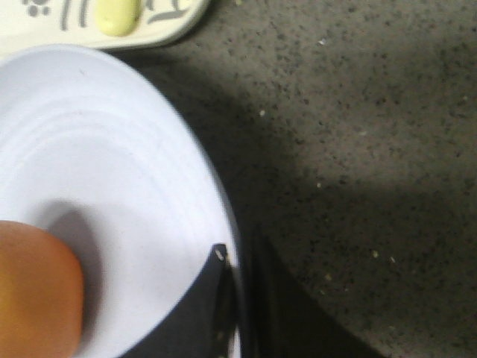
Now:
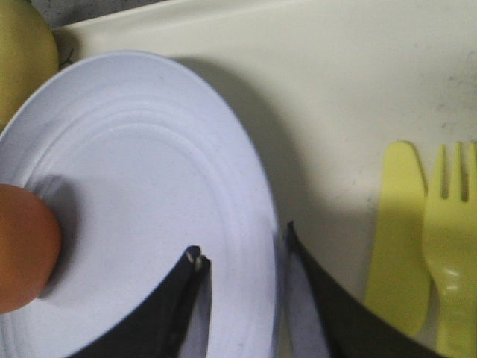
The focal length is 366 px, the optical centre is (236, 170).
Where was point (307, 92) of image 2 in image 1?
out of view
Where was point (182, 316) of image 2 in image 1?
on the gripper
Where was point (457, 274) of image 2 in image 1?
out of view
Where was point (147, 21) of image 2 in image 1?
out of view
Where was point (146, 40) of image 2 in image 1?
out of view
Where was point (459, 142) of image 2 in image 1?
out of view
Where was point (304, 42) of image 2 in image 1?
out of view
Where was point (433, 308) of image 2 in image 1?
out of view
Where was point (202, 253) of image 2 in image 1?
on the gripper
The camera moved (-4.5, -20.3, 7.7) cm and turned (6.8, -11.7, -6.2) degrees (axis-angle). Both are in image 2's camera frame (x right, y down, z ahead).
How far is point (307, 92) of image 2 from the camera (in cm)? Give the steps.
Match in image 1: out of view, so can't triangulate
Estimated depth ≈ 17.3 cm
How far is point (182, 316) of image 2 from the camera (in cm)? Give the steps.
Match in image 1: it moves with the camera, so can't triangulate
Estimated depth ≈ 7.8 cm
